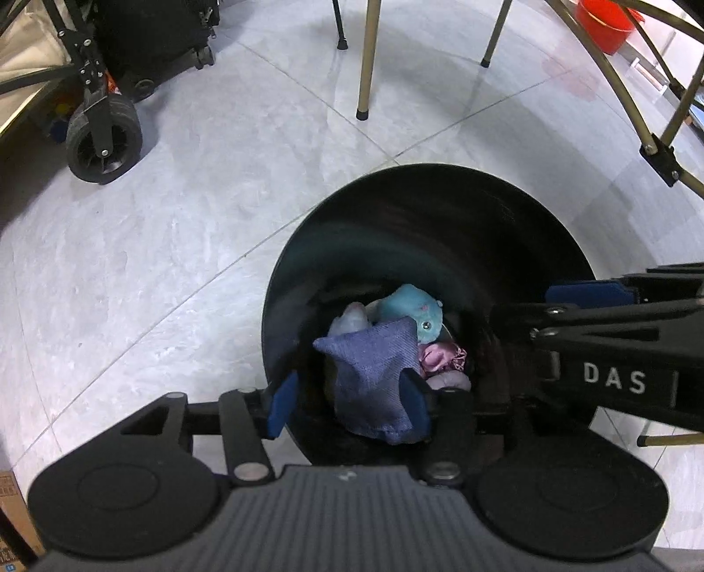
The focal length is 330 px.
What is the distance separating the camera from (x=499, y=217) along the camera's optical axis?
222mm

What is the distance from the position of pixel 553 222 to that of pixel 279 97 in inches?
23.67

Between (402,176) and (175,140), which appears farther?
(175,140)

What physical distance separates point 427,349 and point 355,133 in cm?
40.3

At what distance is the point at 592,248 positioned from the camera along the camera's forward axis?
487 millimetres

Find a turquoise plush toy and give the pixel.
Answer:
(411, 310)

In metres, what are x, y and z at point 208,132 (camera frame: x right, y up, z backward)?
(-0.275, 0.325, -0.559)

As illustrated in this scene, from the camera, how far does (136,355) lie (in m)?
0.436

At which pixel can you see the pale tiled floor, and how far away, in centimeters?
(198, 219), 50.0 centimeters

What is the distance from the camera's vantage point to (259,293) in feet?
1.521

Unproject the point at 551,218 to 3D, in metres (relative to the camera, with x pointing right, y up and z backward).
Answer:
(0.141, 0.052, -0.190)

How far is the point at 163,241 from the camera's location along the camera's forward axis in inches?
19.31

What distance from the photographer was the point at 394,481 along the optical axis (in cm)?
5.7

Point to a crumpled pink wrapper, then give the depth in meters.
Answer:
(440, 359), 0.389 meters

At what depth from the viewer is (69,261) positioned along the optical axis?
19.04 inches

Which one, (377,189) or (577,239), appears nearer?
(377,189)

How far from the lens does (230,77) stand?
614 millimetres

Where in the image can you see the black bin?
(440, 229)

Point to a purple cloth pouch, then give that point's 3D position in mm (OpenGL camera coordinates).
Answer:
[374, 378], at (26, -77, -296)

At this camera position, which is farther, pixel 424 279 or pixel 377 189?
pixel 424 279

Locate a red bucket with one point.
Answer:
(605,22)

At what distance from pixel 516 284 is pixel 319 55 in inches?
27.86

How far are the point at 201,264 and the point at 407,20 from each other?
880 millimetres
